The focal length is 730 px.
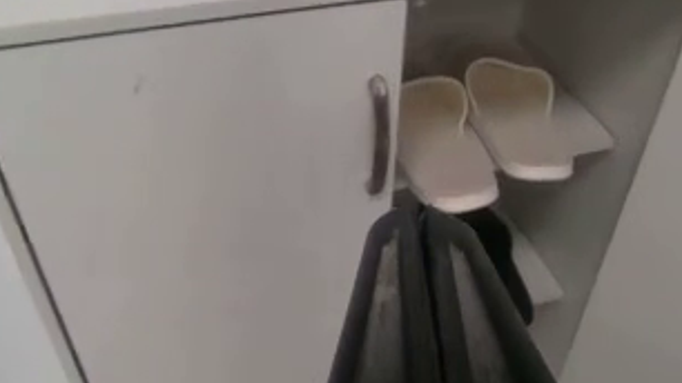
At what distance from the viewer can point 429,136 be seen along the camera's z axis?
2.001 ft

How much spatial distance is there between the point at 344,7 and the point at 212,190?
0.135 metres

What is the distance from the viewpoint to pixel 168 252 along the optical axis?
472 mm

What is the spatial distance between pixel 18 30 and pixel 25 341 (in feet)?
1.987

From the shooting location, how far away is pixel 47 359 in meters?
0.882

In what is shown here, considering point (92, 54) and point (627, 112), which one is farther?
point (627, 112)

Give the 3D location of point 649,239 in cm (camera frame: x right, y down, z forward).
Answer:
(26.7, 4.1, 62.4)

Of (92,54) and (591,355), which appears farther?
(591,355)

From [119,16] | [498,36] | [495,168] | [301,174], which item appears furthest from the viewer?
[498,36]

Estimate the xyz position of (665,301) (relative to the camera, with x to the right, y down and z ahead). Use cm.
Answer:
(29.3, 9.9, 64.6)

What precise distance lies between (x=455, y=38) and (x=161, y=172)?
0.441 meters

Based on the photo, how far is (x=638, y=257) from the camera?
64.0 cm

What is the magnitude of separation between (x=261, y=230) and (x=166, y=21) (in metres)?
0.161

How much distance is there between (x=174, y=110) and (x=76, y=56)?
5.9 cm

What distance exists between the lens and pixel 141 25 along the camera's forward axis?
374 millimetres

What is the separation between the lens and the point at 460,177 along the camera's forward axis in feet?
1.894

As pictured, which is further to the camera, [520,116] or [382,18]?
[520,116]

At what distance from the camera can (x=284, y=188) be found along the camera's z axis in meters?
0.472

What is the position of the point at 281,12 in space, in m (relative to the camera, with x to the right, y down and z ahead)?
(-0.031, -0.094, 0.398)

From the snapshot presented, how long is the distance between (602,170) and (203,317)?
392mm

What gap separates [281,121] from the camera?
1.439 ft

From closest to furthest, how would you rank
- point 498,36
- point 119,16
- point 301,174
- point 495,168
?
1. point 119,16
2. point 301,174
3. point 495,168
4. point 498,36

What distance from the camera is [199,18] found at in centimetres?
38.1
